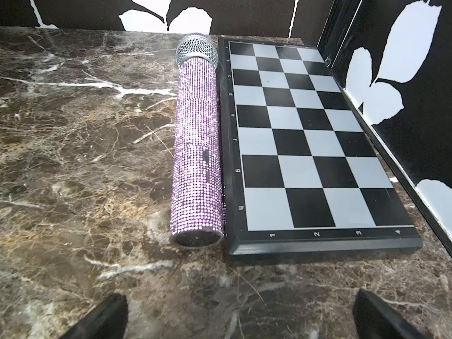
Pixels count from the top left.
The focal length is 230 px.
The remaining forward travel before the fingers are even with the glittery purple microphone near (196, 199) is 6.9 centimeters.
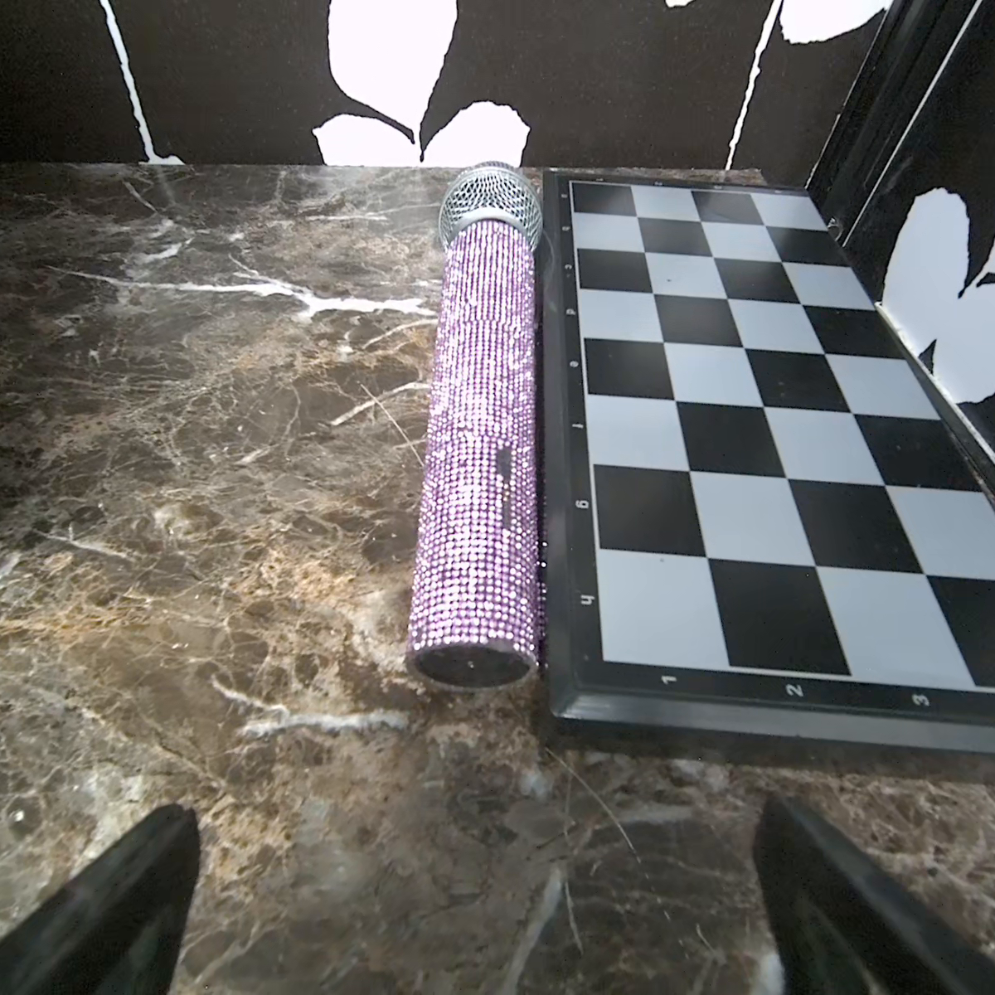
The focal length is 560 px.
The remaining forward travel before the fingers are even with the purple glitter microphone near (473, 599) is 5.9 centimeters.
